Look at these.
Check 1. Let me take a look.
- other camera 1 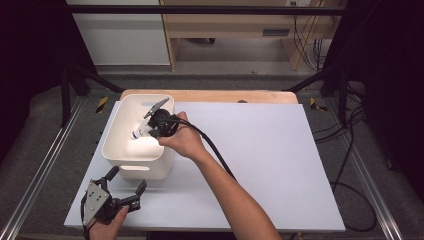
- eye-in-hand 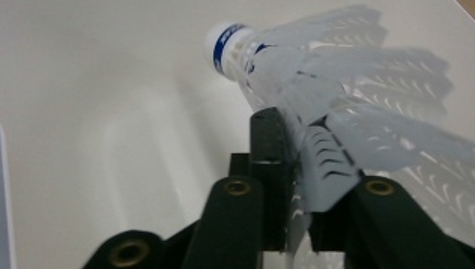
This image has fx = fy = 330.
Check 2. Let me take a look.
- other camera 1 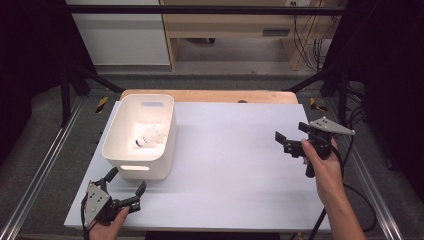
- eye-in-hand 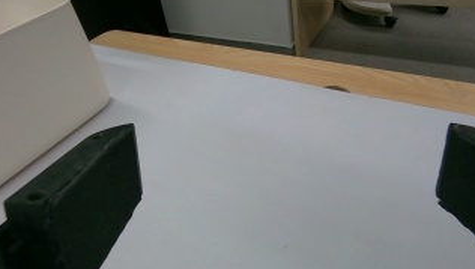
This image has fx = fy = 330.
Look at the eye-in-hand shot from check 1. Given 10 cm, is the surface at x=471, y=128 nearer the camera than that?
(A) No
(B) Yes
(A)
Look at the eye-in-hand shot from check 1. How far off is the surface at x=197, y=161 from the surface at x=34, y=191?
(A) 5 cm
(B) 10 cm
(B)
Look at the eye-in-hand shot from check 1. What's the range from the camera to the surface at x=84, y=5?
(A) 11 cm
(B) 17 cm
(B)
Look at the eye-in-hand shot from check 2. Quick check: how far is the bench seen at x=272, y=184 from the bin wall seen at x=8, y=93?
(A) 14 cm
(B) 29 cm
(B)
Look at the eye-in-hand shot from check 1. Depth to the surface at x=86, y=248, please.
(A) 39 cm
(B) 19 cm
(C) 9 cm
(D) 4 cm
(B)
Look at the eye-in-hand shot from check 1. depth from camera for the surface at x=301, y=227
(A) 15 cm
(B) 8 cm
(B)
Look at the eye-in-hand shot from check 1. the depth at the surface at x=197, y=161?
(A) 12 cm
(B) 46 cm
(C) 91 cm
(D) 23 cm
(D)
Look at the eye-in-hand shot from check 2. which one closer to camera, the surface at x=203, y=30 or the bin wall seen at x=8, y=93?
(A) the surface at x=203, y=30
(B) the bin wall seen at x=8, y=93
(B)
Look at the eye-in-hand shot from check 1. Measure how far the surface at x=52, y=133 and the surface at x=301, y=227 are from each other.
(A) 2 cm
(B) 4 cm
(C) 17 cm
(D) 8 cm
(C)
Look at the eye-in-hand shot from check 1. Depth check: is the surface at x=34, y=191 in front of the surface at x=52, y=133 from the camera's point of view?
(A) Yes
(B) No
(A)
